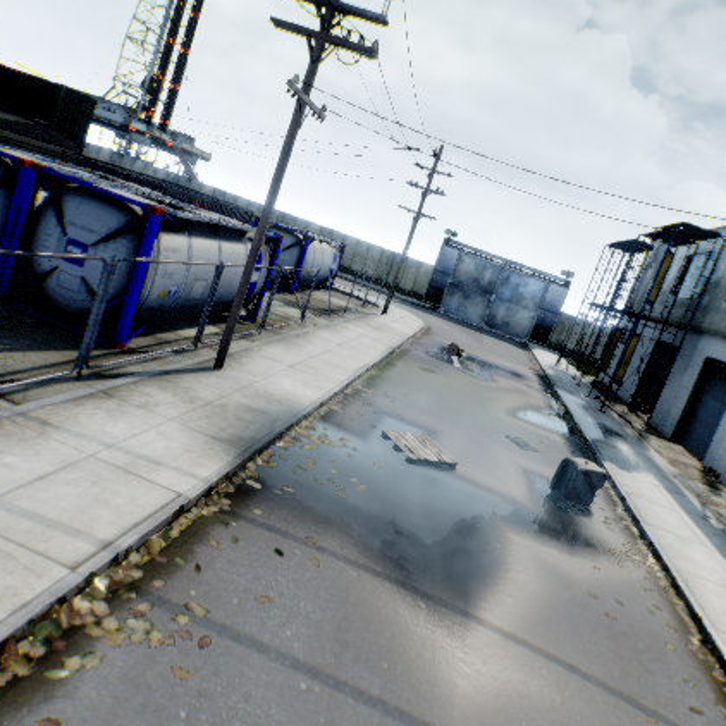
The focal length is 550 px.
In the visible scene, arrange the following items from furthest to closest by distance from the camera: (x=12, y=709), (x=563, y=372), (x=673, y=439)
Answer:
(x=563, y=372), (x=673, y=439), (x=12, y=709)

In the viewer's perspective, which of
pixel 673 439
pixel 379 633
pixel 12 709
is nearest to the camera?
pixel 12 709

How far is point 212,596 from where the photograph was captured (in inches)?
242

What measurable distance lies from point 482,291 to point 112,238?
3949 centimetres

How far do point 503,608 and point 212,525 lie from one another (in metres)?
4.02

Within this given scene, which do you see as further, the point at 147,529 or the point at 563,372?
the point at 563,372

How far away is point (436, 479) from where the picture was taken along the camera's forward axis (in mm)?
11190

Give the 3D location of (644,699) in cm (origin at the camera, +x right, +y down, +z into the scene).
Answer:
(340, 402, 674)

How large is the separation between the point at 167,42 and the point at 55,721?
69.7m

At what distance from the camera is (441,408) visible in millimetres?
16564

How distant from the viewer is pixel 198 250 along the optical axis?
13.4 m

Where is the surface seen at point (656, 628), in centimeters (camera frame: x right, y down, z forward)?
(446, 400, 838)

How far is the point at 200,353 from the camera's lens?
43.6 ft

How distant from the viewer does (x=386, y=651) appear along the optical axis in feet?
20.2

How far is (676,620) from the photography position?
29.0 feet

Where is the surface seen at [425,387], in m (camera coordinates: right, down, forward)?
(2.15, 0.78, 18.47)

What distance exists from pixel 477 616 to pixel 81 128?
3392cm

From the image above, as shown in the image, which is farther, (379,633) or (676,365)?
(676,365)

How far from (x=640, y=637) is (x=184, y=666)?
638cm

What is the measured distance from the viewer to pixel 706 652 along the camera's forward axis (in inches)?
319

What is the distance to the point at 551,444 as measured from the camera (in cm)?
1679

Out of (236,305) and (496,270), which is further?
(496,270)

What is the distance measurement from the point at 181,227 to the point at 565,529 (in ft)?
34.7
